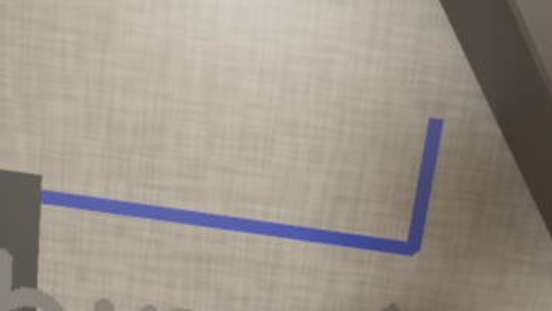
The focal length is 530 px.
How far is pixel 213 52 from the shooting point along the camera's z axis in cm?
12.3

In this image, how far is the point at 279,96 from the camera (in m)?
0.123

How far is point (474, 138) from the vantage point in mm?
118

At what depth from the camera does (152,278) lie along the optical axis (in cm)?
13.3

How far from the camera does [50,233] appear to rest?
0.442ft

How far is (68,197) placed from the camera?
5.23 inches
